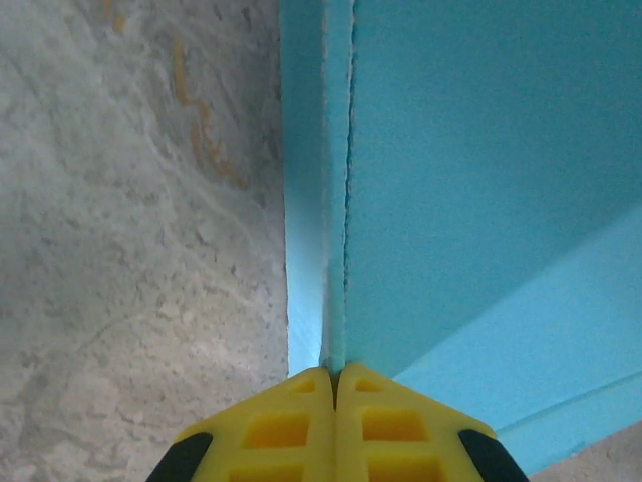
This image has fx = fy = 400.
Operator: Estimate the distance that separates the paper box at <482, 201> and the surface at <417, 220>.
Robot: 0.9 in
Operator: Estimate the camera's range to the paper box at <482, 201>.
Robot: 4.3 in
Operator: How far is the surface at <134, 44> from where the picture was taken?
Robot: 3.0 in
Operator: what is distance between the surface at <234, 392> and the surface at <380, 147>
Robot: 3.1 in
